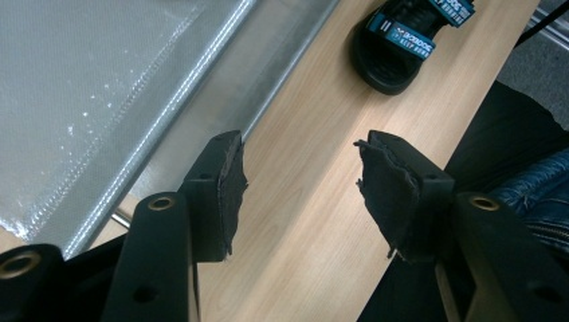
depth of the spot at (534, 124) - 41.9 centimetres.
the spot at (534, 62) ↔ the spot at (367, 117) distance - 120.9 centimetres.
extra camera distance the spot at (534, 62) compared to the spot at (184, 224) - 104.3 centimetres.
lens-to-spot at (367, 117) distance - 33.4 centimetres.
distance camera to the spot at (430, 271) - 39.0 centimetres.
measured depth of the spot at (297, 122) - 33.0 centimetres.
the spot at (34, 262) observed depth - 5.9 centimetres.
